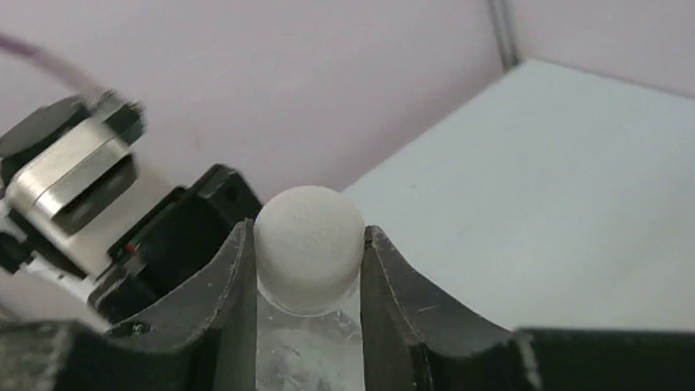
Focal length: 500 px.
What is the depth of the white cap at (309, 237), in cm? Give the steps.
True span ≈ 3.5 cm
Edge pixels: (309, 187), (309, 314)
Span in the image = 314 − 187 = 127 px
Depth = focal length × true span ÷ span in the image = 500 × 3.5 ÷ 127 = 13.8 cm
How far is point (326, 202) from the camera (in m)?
0.139
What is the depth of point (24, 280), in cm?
77.2
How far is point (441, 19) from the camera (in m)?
0.922
